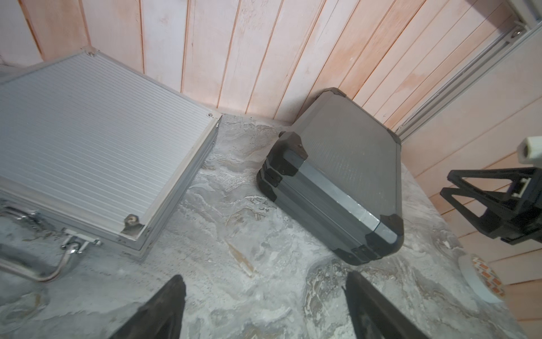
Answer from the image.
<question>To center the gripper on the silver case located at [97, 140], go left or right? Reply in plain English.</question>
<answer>The lateral correction needed for the silver case located at [97, 140] is to the left.</answer>
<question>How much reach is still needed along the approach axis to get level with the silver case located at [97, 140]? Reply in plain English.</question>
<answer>Counting only the direction the gripper points, the silver case located at [97, 140] is ahead of the jaw tips by 13.0 centimetres.</answer>
